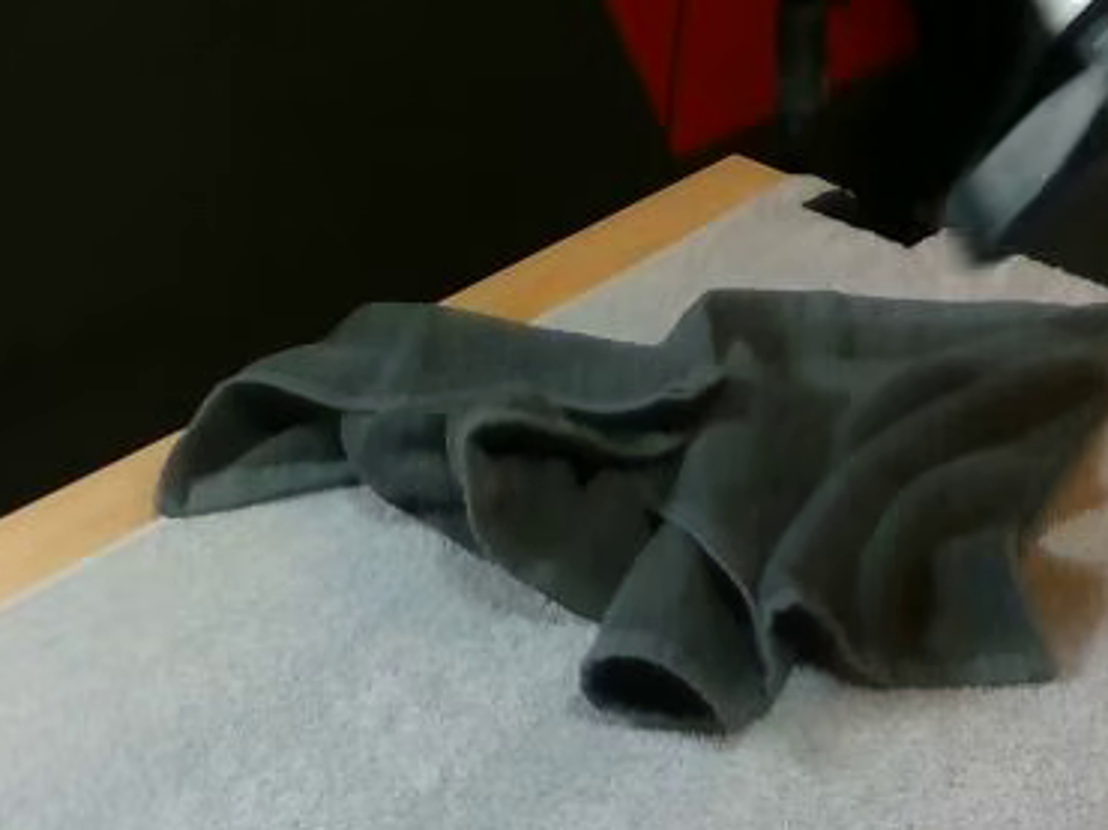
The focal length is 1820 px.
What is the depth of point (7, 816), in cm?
56.2
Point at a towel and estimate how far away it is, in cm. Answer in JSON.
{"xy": [744, 489], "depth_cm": 59.6}
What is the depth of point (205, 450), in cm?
69.3
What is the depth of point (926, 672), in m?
0.563
